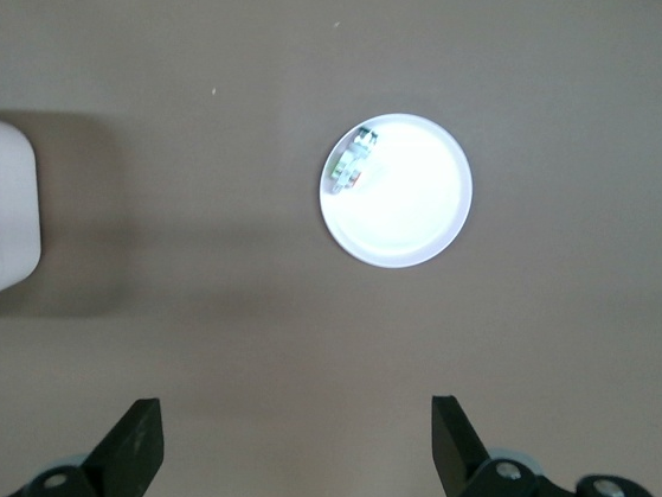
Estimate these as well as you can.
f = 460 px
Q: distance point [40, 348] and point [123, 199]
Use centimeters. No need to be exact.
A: 23 cm
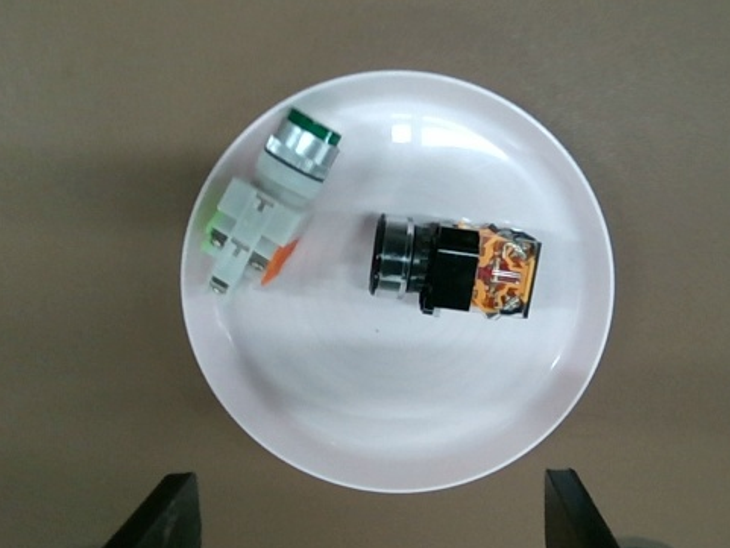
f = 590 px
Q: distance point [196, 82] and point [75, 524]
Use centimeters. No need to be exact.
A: 23 cm
